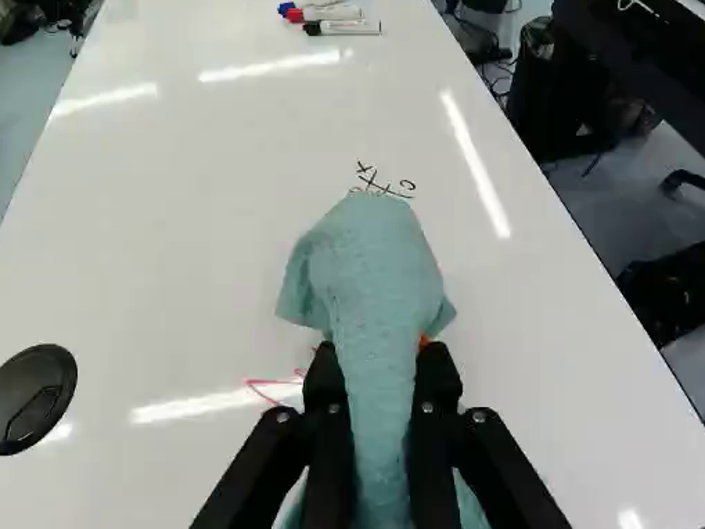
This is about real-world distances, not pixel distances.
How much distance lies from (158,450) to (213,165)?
0.29 metres

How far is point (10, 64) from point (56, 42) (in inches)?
12.97

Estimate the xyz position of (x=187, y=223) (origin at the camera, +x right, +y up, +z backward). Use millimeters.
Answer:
(-165, 40, -349)

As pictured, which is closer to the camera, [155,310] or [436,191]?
[155,310]

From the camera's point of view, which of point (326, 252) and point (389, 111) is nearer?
point (326, 252)

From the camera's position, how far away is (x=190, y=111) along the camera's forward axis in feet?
1.49

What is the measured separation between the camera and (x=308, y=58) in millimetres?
496

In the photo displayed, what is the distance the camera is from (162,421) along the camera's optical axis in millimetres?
243

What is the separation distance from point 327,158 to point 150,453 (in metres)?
0.31

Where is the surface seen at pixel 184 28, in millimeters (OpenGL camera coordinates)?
(-278, 394, -585)

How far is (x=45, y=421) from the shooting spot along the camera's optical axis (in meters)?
0.25

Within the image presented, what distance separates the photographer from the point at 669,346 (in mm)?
921

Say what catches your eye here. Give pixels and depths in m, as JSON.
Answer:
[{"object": "table", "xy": [200, 263], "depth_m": 0.320}]

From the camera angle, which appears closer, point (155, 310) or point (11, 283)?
point (155, 310)

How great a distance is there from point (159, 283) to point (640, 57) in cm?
89.9

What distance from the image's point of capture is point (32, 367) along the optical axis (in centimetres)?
27.6

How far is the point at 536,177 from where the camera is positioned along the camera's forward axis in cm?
33.8

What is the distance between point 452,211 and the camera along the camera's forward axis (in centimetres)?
32.5
